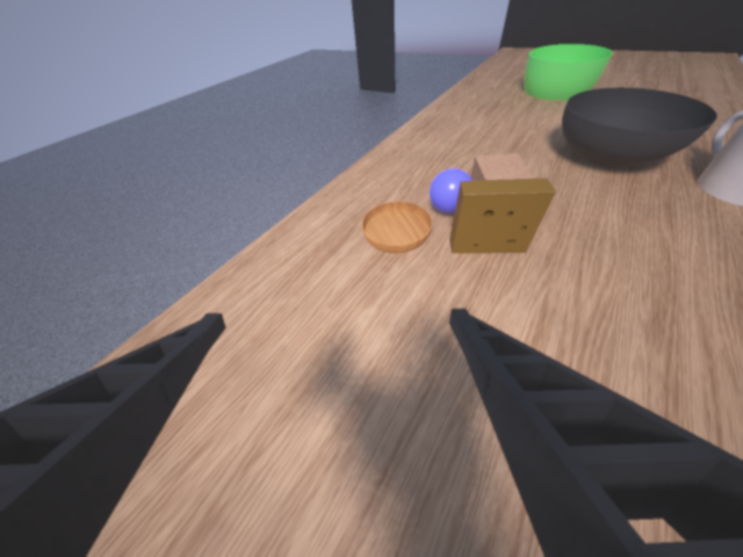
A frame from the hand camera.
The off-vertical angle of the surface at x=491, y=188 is 88°.
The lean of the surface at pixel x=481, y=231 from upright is 0°.
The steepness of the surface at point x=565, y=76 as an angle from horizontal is 86°.
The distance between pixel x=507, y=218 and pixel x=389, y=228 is 14 centimeters.
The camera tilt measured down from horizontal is 50°.
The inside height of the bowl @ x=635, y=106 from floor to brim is 6 centimeters.
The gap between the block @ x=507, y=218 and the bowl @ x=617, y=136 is 18 centimeters.
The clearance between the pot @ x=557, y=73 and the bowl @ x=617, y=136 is 16 centimeters.
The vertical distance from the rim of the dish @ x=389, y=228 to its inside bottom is 1 centimeter.
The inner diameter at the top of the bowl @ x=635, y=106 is 17 centimeters.
